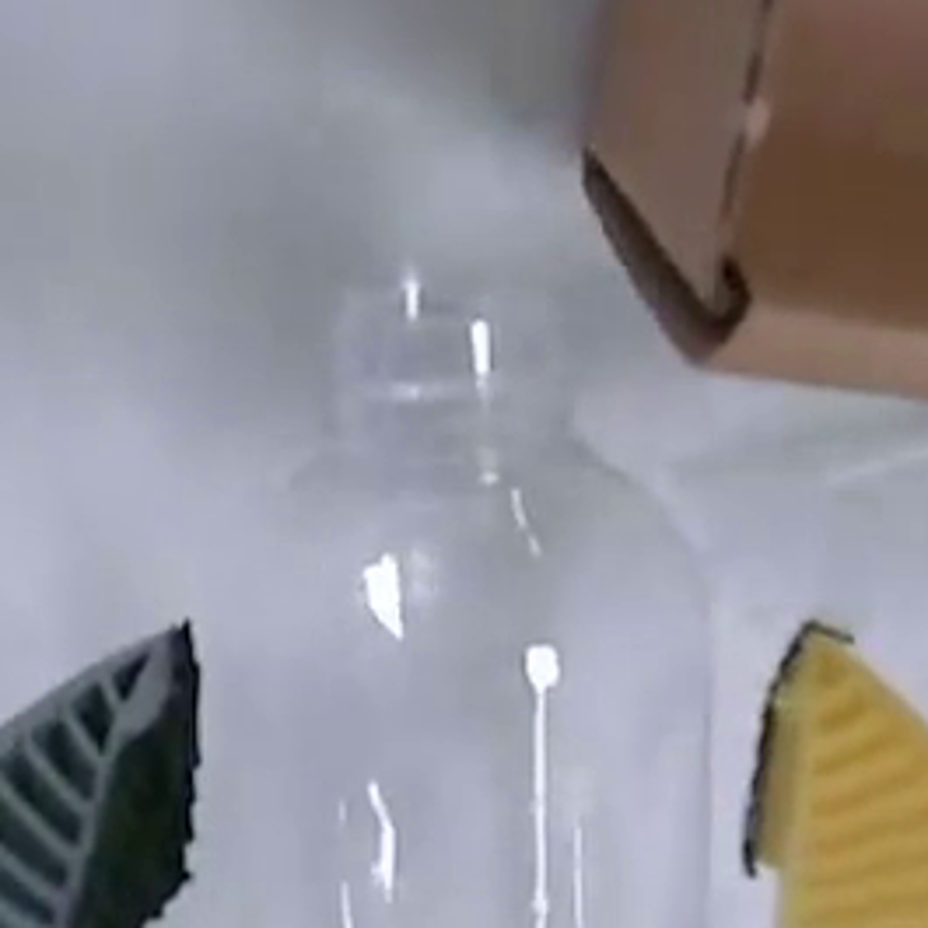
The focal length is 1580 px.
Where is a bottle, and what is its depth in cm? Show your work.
Position in the image: (481, 758)
Endpoints: (250, 775), (705, 775)
Span in pixels = 705 − 250 = 455 px
Actual span ≈ 4.6 cm
Depth = focal length × actual span / span in pixels = 1580 × 4.6 / 455 = 16.0 cm
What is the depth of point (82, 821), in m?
0.105
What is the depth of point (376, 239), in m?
0.145
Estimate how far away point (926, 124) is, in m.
0.140
